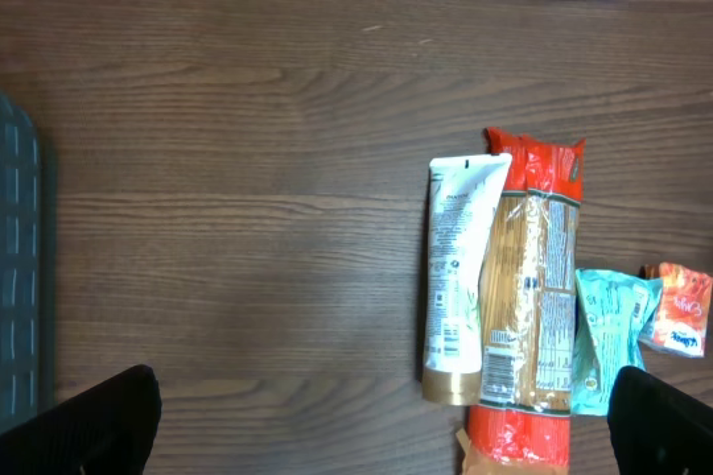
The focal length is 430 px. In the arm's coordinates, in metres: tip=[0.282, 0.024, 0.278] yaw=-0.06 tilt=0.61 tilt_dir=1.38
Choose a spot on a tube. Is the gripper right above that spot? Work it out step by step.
Tube: pixel (468, 177)
Spot straight below the gripper: (345, 325)
Offset right in the image ~ 0.103 m
Offset up in the image ~ 0.127 m
Image right, in the arm's axes = (cos(yaw), sin(yaw)) = (cos(-0.06), sin(-0.06)) = (0.998, -0.060)
Image up, in the arm's axes = (-sin(yaw), cos(yaw)) = (0.060, 0.998)
Move = offset right * image right + offset up * image up = 0.103 * (0.998, -0.060) + 0.127 * (0.060, 0.998) = (0.110, 0.121) m
Target = tip + move = (0.282, 0.024) + (0.110, 0.121) = (0.392, 0.145) m
Length of the move = sqrt(0.110**2 + 0.121**2) = 0.164 m
Lined up (within 0.02 m)? 0.164 >= 0.02, so no
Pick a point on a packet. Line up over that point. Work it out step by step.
Packet: pixel (675, 330)
Spot straight below the gripper: (345, 325)
Offset right in the image ~ 0.288 m
Offset up in the image ~ -0.003 m
Image right, in the arm's axes = (cos(yaw), sin(yaw)) = (cos(-0.06), sin(-0.06)) = (0.998, -0.060)
Image up, in the arm's axes = (-sin(yaw), cos(yaw)) = (0.060, 0.998)
Move = offset right * image right + offset up * image up = 0.288 * (0.998, -0.060) + (-0.003) * (0.060, 0.998) = (0.287, -0.020) m
Target = tip + move = (0.282, 0.024) + (0.287, -0.020) = (0.569, 0.004) m
Length of the move = sqrt(0.287**2 + (-0.020)**2) = 0.288 m
Lined up already (within 0.02 m)? 0.288 >= 0.02, so no
